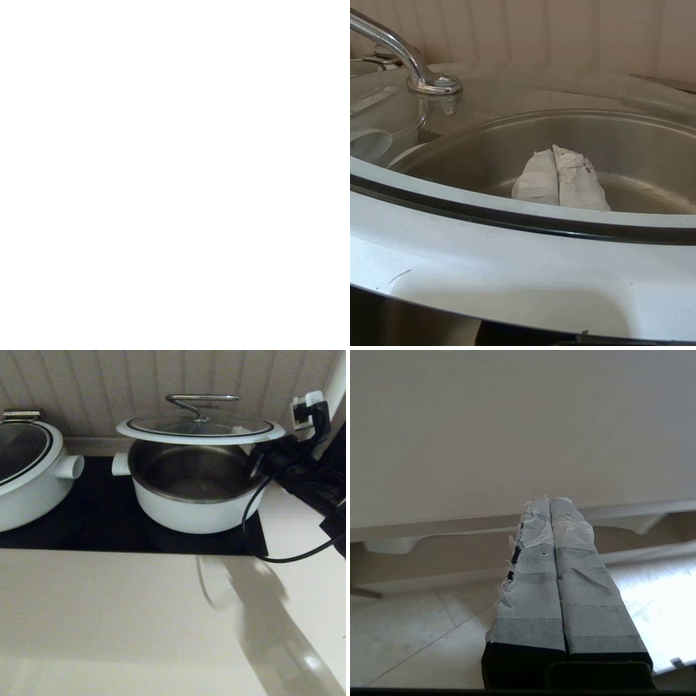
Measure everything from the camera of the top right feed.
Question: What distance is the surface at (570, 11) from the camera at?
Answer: ~16.4 inches

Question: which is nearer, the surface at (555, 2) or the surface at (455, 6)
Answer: The surface at (555, 2)

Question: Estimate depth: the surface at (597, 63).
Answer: ~16.8 inches

